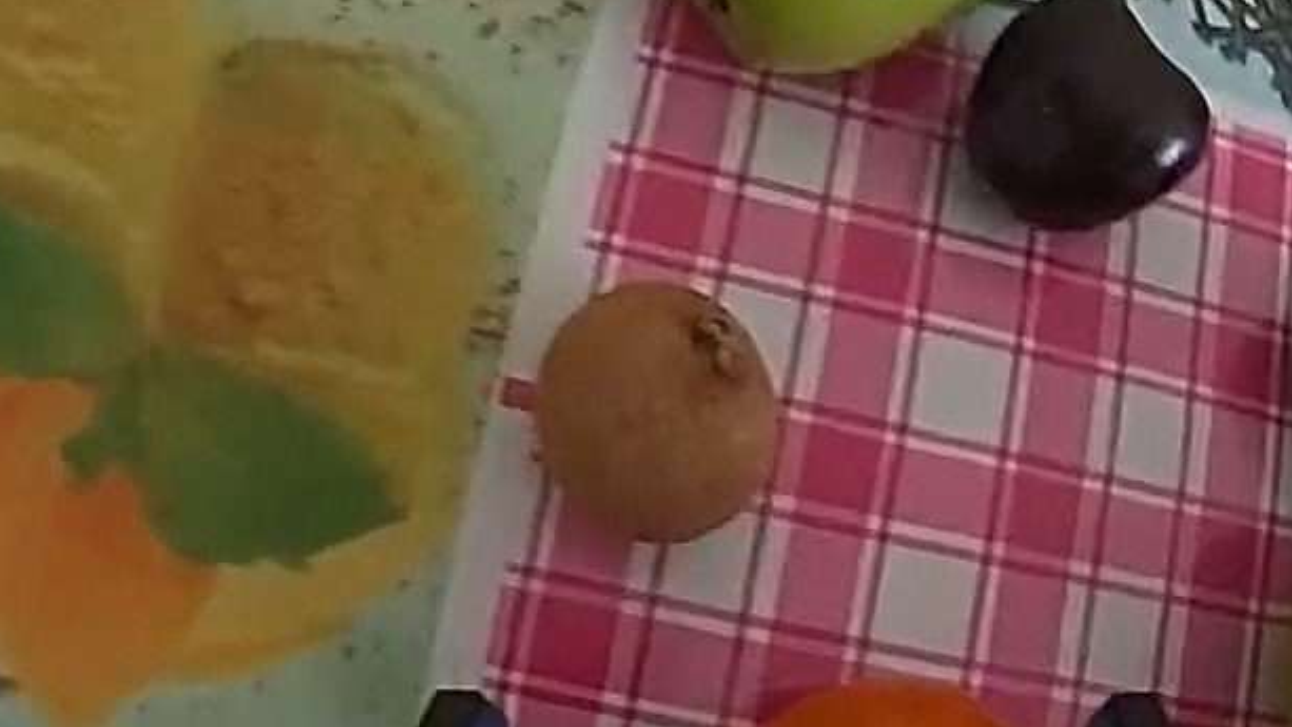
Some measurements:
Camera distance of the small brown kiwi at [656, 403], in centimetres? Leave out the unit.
12.7
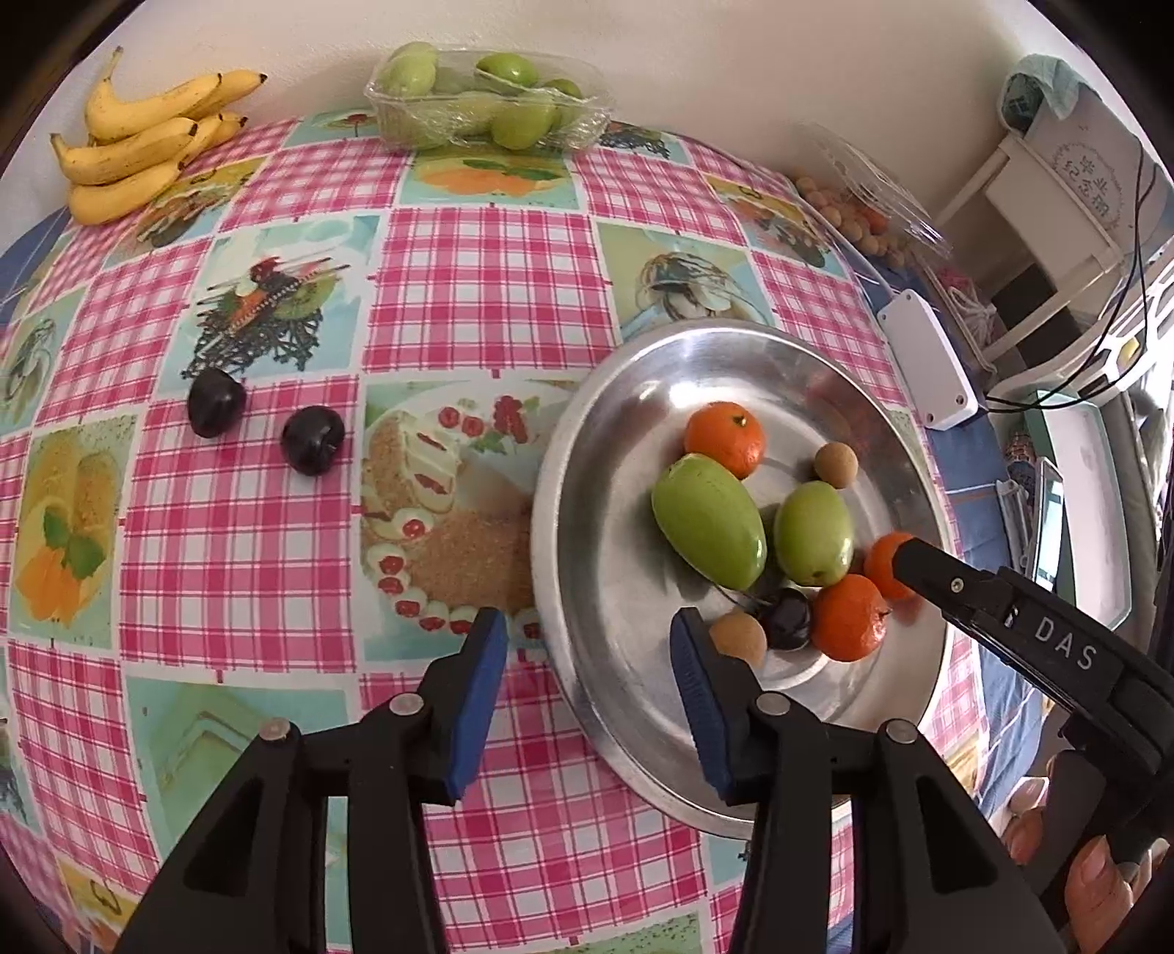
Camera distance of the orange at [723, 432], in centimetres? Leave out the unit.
18.0
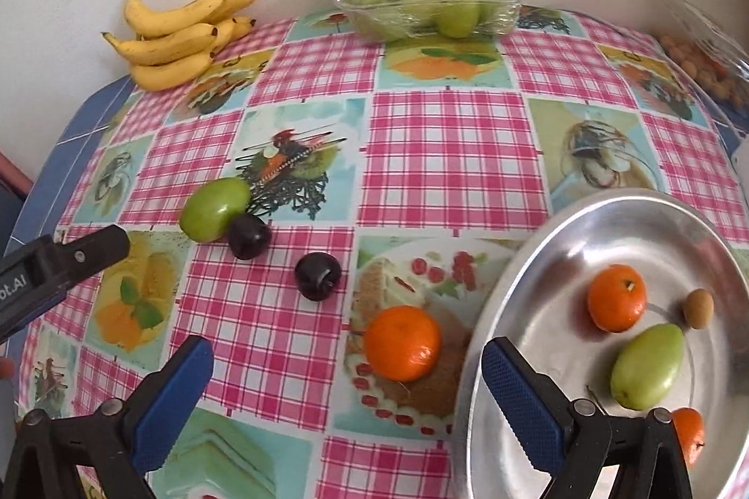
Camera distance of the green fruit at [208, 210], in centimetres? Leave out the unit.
20.4
